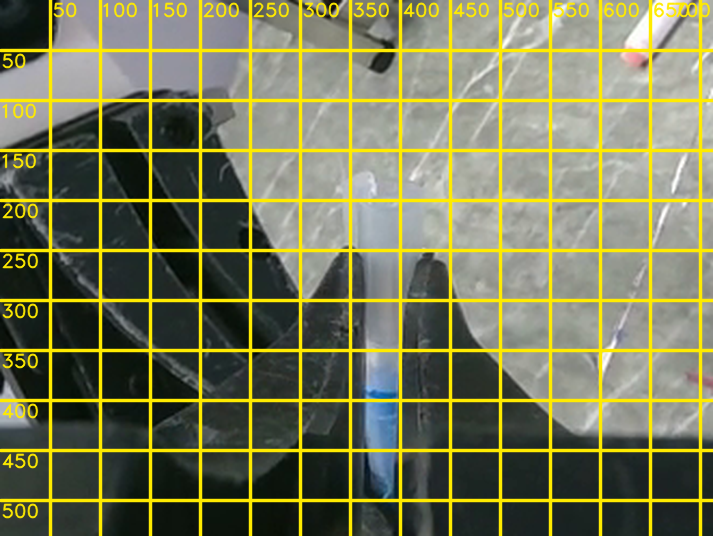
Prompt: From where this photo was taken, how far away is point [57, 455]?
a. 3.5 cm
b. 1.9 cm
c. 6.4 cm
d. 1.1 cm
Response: a

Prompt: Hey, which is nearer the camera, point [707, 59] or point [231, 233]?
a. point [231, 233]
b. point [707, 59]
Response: a

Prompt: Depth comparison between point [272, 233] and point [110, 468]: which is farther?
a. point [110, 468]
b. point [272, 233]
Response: b

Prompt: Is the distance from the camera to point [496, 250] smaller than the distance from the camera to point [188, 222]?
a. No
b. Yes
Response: a

